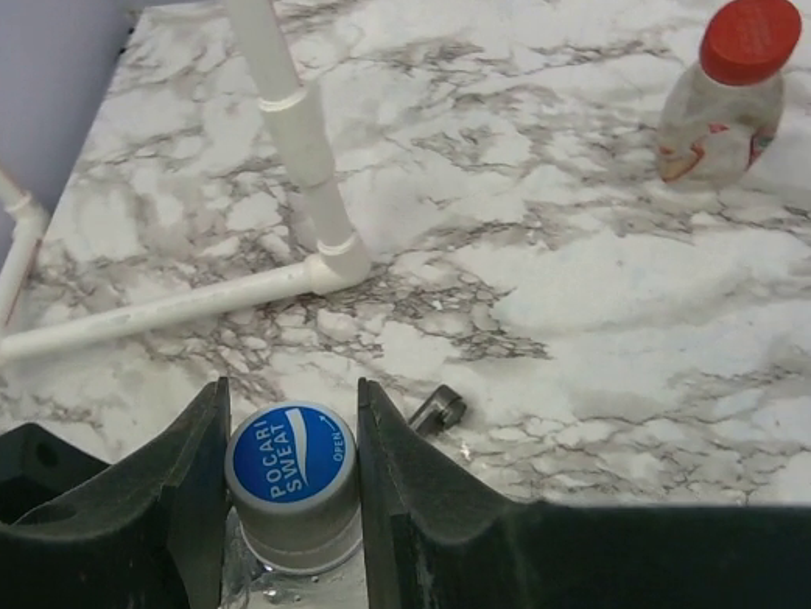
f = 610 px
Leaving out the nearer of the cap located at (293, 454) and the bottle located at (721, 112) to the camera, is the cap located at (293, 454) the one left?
No
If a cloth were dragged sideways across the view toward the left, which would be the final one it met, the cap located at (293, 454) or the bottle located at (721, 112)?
The cap
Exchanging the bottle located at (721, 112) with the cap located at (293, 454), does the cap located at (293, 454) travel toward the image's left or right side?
Right
